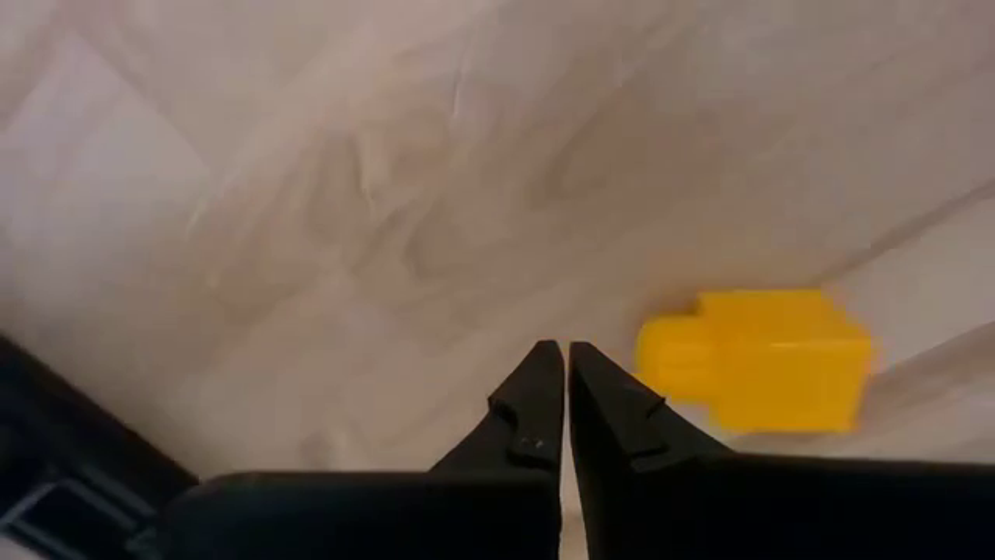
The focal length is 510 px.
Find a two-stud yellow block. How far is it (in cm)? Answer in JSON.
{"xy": [768, 357], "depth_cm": 13.8}
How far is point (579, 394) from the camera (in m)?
0.085
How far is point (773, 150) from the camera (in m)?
0.150
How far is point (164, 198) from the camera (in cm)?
17.2
